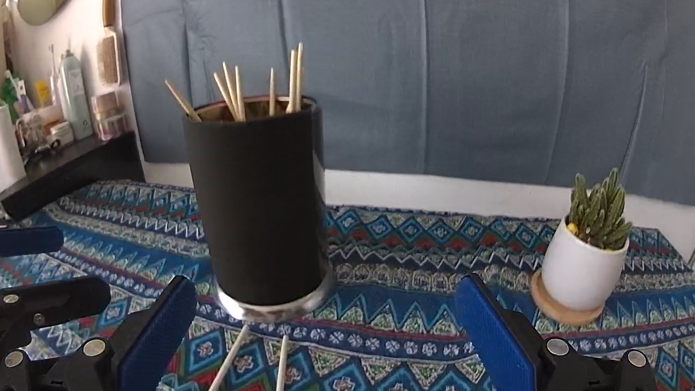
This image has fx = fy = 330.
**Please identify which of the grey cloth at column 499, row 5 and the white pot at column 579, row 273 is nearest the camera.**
The white pot

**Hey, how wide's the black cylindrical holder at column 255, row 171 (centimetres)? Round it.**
9 centimeters

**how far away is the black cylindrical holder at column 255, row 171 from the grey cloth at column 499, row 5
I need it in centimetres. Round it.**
39 centimeters

